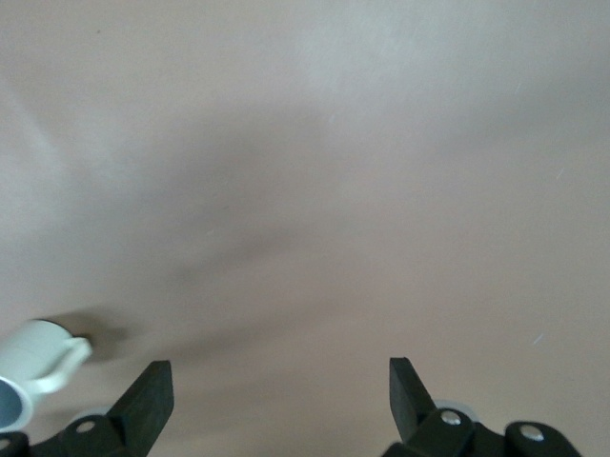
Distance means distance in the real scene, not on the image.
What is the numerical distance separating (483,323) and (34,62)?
594mm

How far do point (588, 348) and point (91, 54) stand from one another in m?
0.699

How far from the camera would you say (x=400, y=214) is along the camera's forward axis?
0.427 m

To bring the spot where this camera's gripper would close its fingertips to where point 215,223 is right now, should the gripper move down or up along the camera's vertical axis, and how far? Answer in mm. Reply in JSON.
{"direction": "up", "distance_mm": 68}

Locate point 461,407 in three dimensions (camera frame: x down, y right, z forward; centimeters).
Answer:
(25.9, 22.4, 53.2)

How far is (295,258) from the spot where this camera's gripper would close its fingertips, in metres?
0.284

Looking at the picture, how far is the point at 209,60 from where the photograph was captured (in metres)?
0.367

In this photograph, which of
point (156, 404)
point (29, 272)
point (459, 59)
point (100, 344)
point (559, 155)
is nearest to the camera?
point (156, 404)

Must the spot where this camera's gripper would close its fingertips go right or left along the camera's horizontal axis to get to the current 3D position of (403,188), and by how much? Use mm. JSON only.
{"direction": "right", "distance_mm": 119}

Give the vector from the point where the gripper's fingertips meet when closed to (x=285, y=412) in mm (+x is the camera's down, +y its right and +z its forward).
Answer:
(208, -21, 373)

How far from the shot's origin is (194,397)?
1.725ft

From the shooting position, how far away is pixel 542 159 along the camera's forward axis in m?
0.404

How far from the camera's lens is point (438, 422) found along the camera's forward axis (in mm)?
102

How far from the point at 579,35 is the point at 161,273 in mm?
519

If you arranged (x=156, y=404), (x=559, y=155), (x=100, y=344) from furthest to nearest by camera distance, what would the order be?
(x=100, y=344) > (x=559, y=155) > (x=156, y=404)

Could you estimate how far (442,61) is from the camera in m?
0.368

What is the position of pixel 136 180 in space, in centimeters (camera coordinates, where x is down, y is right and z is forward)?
(-5.6, -19.1, 41.1)

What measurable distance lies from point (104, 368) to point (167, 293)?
159mm

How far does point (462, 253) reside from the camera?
44.5 centimetres

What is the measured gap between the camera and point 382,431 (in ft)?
1.808

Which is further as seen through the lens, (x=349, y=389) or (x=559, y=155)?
(x=349, y=389)

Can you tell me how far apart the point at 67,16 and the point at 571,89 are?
0.509 m

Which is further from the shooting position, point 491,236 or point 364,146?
point 491,236

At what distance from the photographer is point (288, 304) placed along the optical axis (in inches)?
18.51

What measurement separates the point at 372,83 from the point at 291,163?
118 mm

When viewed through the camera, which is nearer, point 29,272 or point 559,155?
point 559,155

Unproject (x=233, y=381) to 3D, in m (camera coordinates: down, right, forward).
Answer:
(0.213, -0.103, 0.515)
